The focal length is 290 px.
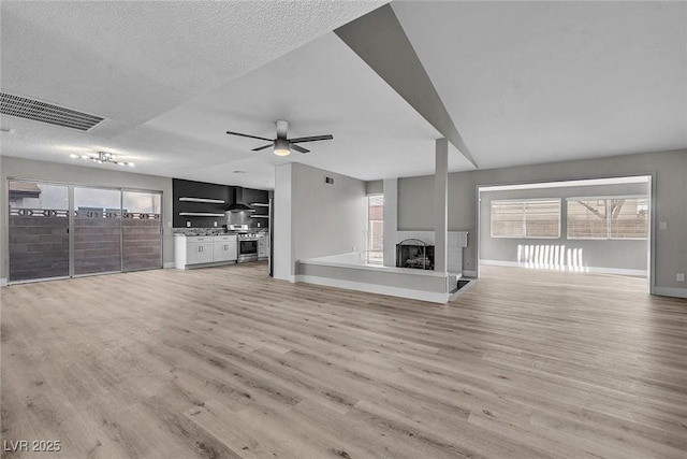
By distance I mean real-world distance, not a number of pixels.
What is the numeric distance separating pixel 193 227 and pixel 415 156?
6.72 metres

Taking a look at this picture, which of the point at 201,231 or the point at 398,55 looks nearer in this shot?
the point at 398,55

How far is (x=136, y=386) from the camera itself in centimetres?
199

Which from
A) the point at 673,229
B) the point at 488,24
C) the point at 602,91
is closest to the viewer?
the point at 488,24

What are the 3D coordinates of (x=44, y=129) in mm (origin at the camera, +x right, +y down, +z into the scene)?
(-4036, -1348, 3857)

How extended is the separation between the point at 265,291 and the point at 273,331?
2.00 metres

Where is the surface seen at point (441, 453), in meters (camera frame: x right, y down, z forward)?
(0.48, 1.10, 1.41)

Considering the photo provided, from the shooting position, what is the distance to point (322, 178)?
675 centimetres

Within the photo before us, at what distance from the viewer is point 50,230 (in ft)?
19.6

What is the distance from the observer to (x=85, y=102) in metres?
2.70

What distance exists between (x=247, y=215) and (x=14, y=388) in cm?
813

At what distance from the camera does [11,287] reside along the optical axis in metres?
5.34

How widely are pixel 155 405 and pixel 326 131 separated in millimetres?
3412

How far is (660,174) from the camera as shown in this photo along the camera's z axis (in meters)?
5.04

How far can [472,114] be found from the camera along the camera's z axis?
3822 millimetres

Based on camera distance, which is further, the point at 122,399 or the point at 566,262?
the point at 566,262

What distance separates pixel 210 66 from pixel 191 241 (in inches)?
263

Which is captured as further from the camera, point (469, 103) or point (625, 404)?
point (469, 103)

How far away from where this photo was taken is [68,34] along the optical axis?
174 cm

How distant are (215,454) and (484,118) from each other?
14.5 feet

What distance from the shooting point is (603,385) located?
203 centimetres

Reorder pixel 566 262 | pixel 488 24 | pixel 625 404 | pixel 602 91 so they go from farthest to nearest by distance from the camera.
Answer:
1. pixel 566 262
2. pixel 602 91
3. pixel 488 24
4. pixel 625 404

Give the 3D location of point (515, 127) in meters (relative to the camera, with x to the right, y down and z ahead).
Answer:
(2.47, -1.46, 4.10)
